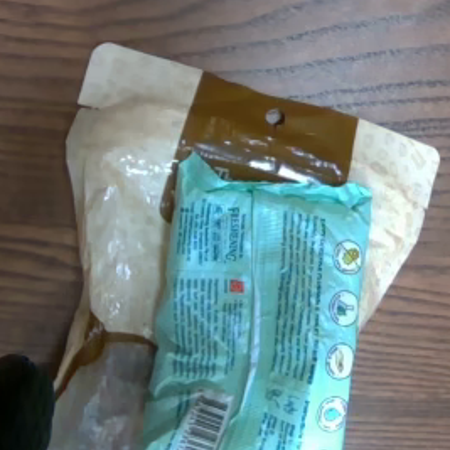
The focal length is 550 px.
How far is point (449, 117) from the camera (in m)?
0.250
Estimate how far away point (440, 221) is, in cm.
25.7
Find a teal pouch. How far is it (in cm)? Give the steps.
Position in the image: (246, 405)
Opposite edges: (155, 324), (354, 351)
Size in the image = sqrt((354 - 155)^2 + (351 - 324)^2) = 201 px
Real size: about 7.4 cm
Depth = focal length * real size / size in the image = 550 * 7.4 / 201 = 20.2 cm
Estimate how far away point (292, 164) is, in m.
0.223
